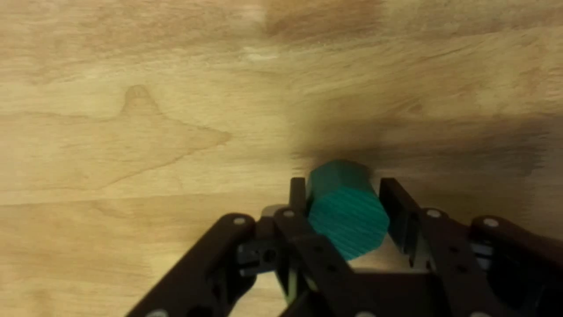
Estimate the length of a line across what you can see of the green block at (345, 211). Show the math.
Actual size: about 5.2 cm
Opposite edges: (325, 163), (363, 254)
Size in pixels = sqrt((363 - 325)^2 + (254 - 163)^2) = 99 px
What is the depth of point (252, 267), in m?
0.118
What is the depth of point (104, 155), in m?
0.203
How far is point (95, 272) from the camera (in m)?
0.241
